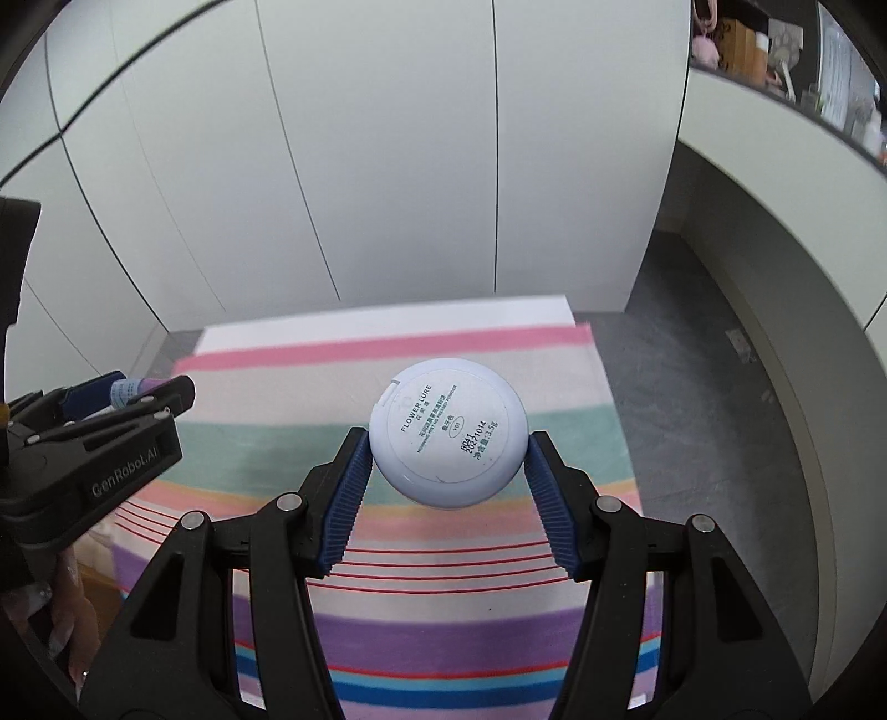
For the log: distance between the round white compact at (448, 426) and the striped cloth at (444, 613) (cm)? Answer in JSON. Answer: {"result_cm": 21.4}
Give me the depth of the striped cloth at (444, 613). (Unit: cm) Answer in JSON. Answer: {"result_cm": 21.3}
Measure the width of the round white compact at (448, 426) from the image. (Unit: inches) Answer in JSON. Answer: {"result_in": 2.0}
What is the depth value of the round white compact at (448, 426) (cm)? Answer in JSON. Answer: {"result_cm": 10.7}
